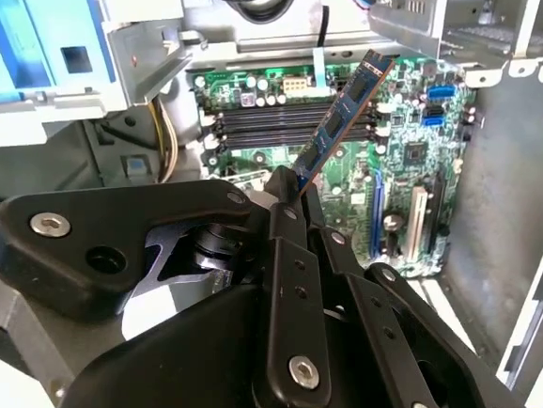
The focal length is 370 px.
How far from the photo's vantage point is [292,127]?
32.9 centimetres

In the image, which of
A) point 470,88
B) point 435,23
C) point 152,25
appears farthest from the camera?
point 470,88

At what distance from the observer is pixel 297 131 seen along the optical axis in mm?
329

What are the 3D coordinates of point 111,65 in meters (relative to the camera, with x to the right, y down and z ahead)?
(-0.070, -0.061, 0.163)

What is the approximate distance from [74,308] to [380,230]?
1.175 ft

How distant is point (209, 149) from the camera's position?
32.6 centimetres

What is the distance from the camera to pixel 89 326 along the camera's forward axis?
6.7 centimetres

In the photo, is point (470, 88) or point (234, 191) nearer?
point (234, 191)

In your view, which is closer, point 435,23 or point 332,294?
point 332,294

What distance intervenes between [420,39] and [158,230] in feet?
0.599

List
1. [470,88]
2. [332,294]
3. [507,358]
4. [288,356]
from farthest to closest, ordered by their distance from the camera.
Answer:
[470,88] → [507,358] → [332,294] → [288,356]

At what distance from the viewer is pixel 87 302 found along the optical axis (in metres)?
0.065

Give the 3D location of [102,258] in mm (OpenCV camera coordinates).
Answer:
(-32, 11, 72)

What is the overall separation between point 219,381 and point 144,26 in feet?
0.667

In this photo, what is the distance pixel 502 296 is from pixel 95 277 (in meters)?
0.344

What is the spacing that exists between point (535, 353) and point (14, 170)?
0.369m

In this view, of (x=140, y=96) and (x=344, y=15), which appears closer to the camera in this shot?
(x=140, y=96)

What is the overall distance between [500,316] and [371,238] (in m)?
0.135

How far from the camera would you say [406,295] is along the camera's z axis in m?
0.108

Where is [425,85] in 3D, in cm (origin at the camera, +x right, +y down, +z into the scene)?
(13.3, -10.3, 31.5)

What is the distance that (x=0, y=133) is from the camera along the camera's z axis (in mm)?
184

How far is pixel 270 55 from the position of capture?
1.021 ft

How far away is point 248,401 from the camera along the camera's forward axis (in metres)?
0.062
